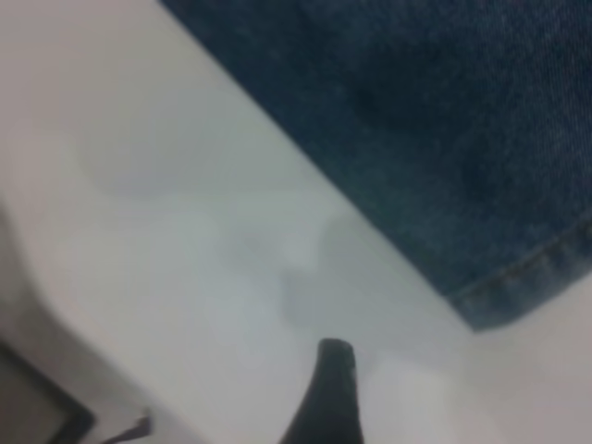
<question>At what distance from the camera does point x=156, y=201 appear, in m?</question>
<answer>roughly 0.214 m</answer>
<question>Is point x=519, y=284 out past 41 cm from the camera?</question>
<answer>nope</answer>
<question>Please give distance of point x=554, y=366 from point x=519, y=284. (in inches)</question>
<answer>roughly 1.4 in</answer>
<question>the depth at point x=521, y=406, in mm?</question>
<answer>roughly 219 mm</answer>
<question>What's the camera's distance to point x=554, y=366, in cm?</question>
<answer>roughly 21.3 cm</answer>
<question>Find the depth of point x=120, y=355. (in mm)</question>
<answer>roughly 230 mm</answer>
